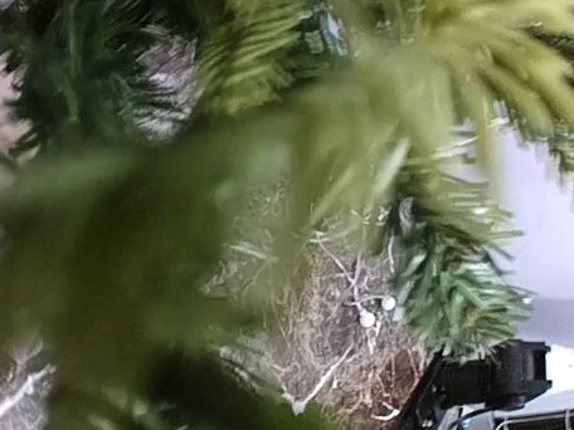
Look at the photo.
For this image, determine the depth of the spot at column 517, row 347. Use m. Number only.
0.470
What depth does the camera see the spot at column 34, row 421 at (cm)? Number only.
18.0
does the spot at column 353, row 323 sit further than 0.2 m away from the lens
Yep
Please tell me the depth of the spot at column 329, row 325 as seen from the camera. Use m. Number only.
0.396
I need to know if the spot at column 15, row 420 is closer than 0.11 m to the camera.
Nope
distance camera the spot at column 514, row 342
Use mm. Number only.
478
